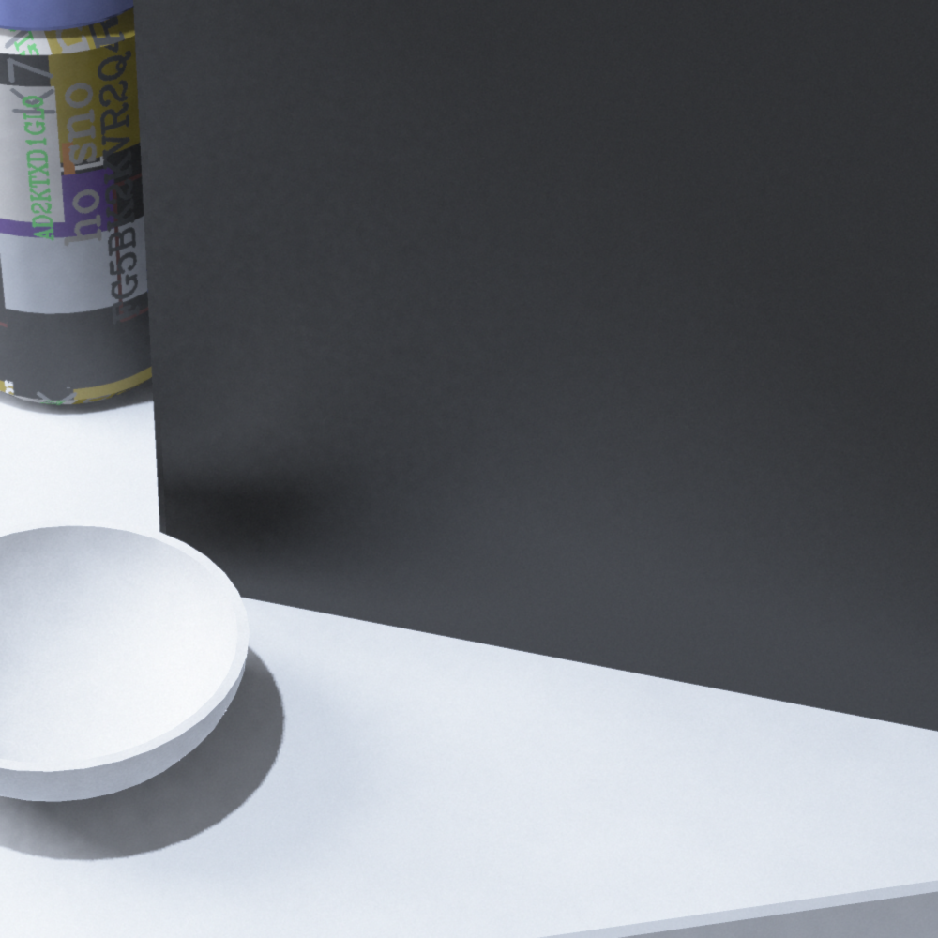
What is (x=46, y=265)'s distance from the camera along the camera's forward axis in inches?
27.32

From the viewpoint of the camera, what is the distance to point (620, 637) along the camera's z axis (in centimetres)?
64.0

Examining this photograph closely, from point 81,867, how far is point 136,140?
22.3 cm

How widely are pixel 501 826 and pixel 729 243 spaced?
0.163 m

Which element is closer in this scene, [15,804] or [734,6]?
[734,6]

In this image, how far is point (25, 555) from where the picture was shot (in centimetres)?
63.8

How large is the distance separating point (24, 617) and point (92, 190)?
0.432ft

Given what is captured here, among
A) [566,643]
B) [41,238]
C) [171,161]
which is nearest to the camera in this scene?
[171,161]

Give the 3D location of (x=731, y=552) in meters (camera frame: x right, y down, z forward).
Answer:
(0.070, 0.022, 0.613)

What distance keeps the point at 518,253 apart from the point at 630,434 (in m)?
0.059

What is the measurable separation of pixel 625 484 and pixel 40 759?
0.170 meters

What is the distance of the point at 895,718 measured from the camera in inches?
24.97

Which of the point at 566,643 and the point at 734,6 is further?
the point at 566,643

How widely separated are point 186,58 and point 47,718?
181 millimetres

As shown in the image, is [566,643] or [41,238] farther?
[41,238]

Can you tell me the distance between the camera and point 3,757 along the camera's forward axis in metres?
0.604

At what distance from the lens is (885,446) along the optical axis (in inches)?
22.87

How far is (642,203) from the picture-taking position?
55.5 cm

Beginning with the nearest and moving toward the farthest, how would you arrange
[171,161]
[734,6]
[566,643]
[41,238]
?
1. [734,6]
2. [171,161]
3. [566,643]
4. [41,238]

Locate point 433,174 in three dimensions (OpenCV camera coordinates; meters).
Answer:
(-0.009, -0.072, 0.564)

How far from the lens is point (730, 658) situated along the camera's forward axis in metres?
0.635

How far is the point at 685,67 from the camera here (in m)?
0.531

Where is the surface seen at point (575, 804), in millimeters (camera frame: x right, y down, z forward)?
(28, 88, 605)
